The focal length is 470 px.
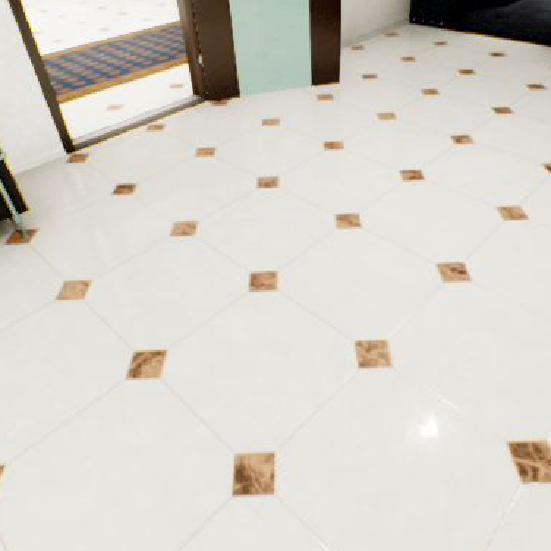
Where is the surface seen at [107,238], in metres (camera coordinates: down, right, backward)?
(-0.25, -1.07, -3.05)

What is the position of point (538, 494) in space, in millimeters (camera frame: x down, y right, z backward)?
(776, 947, -1718)

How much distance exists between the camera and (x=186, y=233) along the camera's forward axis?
3022 mm

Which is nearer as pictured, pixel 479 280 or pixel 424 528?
pixel 424 528

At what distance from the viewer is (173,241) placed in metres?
2.98

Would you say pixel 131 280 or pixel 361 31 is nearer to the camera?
pixel 131 280

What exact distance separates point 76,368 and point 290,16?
434 centimetres

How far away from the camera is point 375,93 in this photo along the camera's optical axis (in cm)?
456

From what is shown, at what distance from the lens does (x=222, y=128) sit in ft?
13.7

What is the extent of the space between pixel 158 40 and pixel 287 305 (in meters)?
5.55

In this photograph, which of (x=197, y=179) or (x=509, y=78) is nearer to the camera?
(x=197, y=179)

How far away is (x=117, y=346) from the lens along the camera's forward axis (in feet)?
7.80

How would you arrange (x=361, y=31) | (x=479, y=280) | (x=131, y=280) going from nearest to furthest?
(x=479, y=280) → (x=131, y=280) → (x=361, y=31)

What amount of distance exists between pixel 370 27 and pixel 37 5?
22.3 ft

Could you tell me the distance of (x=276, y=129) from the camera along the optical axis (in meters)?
4.07

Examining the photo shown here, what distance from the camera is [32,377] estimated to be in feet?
7.49

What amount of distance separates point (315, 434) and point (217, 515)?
46 cm

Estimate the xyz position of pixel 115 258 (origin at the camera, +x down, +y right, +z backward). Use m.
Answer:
(-0.12, -0.96, -2.89)

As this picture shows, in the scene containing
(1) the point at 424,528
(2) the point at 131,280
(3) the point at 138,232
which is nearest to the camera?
(1) the point at 424,528

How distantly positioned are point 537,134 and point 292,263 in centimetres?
254

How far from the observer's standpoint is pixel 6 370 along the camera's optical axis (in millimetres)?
2326

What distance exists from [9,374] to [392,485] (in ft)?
5.83

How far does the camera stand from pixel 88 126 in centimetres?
437
